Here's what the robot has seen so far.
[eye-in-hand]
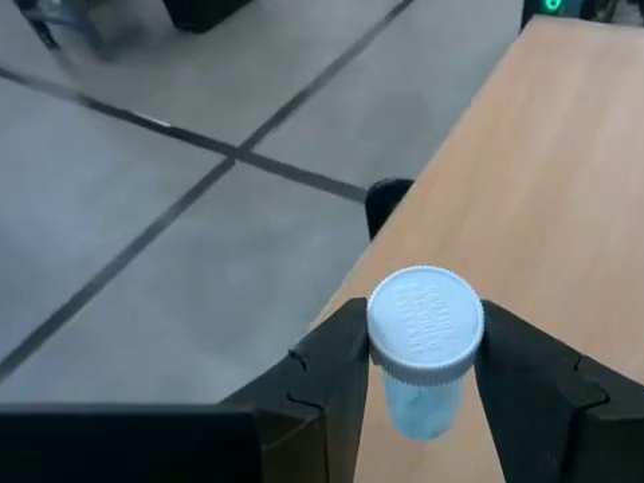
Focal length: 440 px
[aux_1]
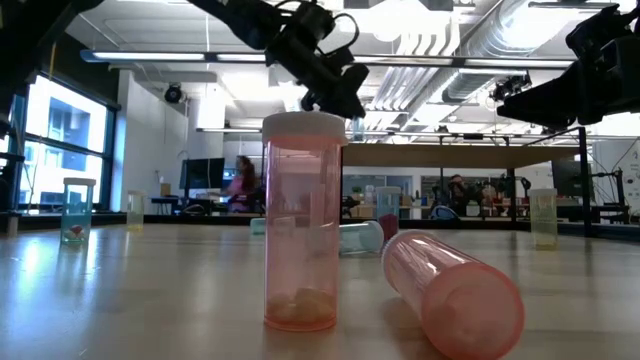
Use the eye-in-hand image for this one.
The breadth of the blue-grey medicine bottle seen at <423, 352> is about 2.2cm.
